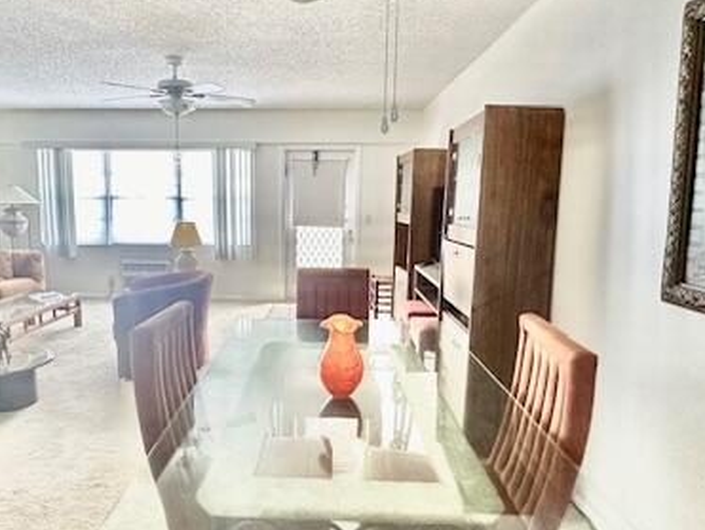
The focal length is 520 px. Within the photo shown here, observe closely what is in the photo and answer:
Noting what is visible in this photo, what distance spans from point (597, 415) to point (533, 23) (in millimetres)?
2055

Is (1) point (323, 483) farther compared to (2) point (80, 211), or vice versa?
(2) point (80, 211)

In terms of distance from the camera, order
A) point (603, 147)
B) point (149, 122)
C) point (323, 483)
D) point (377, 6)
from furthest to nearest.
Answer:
1. point (149, 122)
2. point (377, 6)
3. point (603, 147)
4. point (323, 483)

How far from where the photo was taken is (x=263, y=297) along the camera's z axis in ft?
21.5

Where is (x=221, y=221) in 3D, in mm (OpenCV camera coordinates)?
(-1686, -554, 6370)

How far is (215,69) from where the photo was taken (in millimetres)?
4157

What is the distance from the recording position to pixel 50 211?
621 centimetres

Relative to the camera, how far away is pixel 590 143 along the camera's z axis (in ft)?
7.56

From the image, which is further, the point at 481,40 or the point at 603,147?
the point at 481,40

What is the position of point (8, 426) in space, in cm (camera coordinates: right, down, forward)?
(-205, 96, 289)

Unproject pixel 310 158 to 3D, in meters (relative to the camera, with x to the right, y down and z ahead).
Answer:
(-0.56, -1.33, 6.42)

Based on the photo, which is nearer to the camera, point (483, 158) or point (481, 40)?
point (483, 158)

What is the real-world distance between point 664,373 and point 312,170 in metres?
5.11

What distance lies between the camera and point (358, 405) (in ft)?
6.23

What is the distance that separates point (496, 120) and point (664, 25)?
2.37 feet

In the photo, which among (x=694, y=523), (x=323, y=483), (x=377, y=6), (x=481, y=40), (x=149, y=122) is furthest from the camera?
(x=149, y=122)

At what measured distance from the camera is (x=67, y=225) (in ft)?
20.6

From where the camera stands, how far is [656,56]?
188 centimetres

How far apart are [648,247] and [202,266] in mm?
5434

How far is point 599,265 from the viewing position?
2215mm

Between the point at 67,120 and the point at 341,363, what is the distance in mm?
5935

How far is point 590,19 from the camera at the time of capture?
2.34 meters

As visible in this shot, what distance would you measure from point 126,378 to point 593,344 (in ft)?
10.1
